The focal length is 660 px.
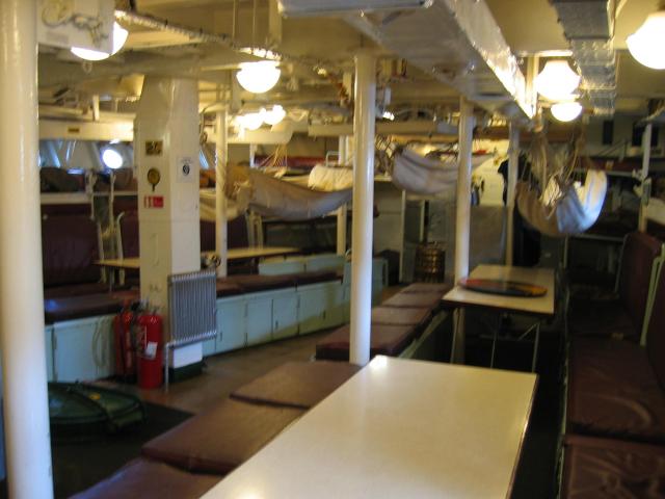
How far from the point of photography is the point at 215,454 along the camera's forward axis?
9.31ft

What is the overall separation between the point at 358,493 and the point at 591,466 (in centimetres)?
146

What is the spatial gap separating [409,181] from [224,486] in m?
5.20

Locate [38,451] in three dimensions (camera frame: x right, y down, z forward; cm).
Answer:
(-115, 79, 259)

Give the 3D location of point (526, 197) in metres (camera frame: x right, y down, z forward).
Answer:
(1.86, -0.50, 6.35)

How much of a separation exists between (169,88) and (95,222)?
312 centimetres

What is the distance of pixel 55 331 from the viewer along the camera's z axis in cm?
550

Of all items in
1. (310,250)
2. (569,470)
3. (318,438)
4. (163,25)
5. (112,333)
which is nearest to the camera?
(318,438)

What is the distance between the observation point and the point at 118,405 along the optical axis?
4738 mm

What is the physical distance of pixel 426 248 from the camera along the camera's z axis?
1132 cm

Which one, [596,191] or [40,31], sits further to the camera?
[596,191]

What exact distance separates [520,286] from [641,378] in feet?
6.04

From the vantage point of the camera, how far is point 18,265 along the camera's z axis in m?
2.51

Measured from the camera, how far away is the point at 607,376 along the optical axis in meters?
4.21

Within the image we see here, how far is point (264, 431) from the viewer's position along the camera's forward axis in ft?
10.1

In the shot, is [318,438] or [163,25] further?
[163,25]

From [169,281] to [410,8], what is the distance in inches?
162

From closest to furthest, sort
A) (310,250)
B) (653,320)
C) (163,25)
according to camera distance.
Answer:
(163,25)
(653,320)
(310,250)

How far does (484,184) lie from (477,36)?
9.22 m

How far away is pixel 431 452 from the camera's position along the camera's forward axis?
89.0 inches

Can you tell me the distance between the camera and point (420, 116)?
31.5 feet

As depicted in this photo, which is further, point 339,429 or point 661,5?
point 661,5

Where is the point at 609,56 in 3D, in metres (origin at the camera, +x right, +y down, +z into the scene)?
(1.51, -1.05, 3.61)
